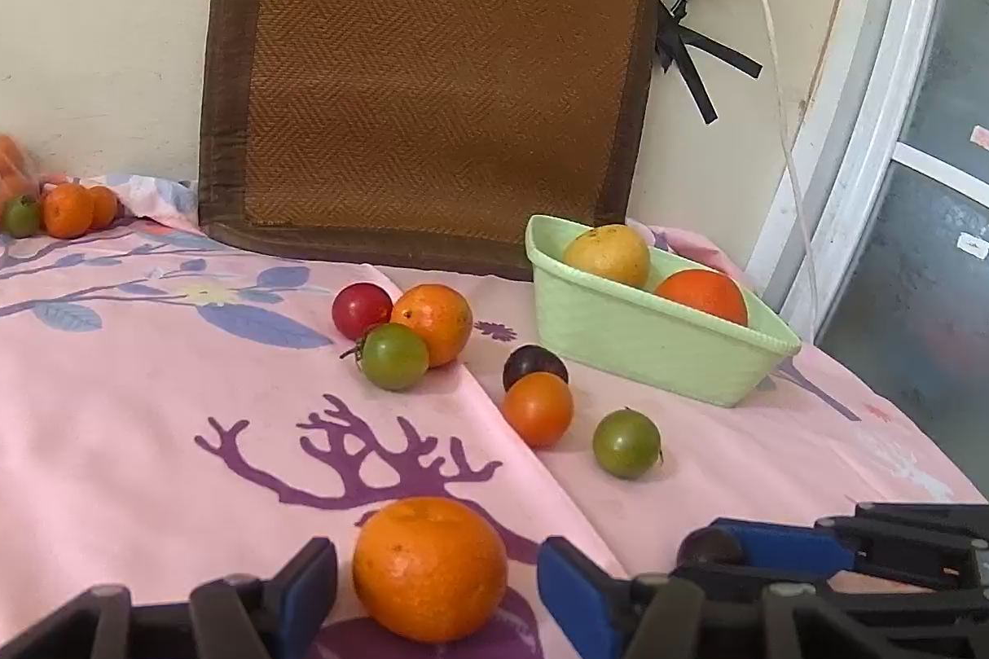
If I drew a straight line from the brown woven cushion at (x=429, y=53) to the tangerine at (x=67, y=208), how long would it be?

29.6 centimeters

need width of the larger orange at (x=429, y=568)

3.9 centimeters

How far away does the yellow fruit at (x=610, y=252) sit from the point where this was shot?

39.4 centimeters

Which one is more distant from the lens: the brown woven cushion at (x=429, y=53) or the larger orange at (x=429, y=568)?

the brown woven cushion

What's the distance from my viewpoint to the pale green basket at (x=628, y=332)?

31.6 centimeters

